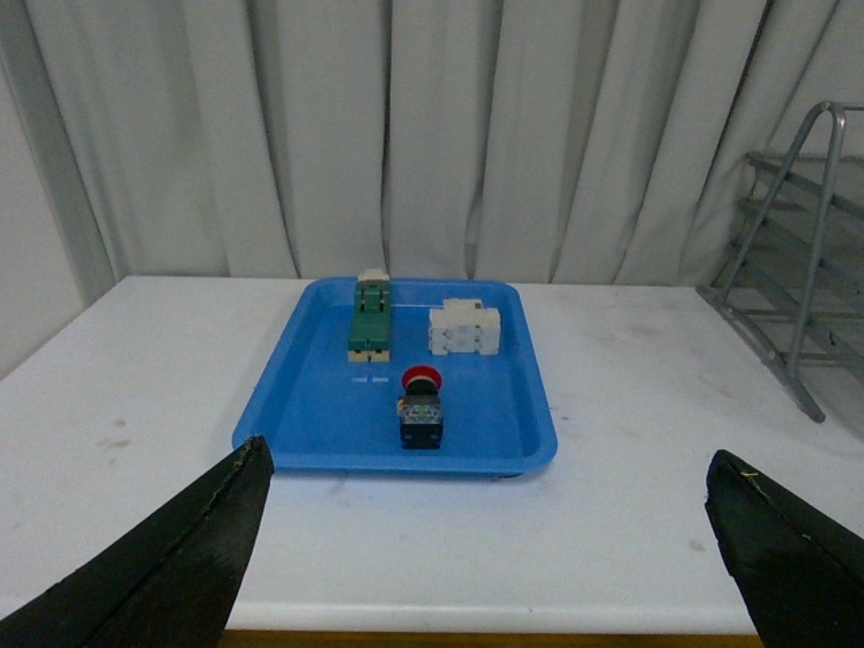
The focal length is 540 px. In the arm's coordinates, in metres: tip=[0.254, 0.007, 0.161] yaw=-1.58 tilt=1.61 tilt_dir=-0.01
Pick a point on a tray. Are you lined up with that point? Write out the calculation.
Tray: pixel (317, 405)
Going straight down, the gripper lands: below the image
Error right in the image ≈ -0.113 m
Error up in the image ≈ 0.345 m
Image right, in the arm's axes = (cos(yaw), sin(yaw)) = (cos(-1.58), sin(-1.58)) = (-0.009, -1.000)
Image up, in the arm's axes = (-sin(yaw), cos(yaw)) = (1.000, -0.009)
Move = error right × image right + error up × image up = -0.113 × (-0.009, -1.000) + 0.345 × (1.000, -0.009) = (0.346, 0.110) m
Goal = tip + move = (0.254, 0.007) + (0.346, 0.110) = (0.600, 0.117) m
Distance to move = √(0.346² + 0.110²) = 0.363 m
Lined up (within 0.02 m)? 0.363 ≥ 0.02, so no
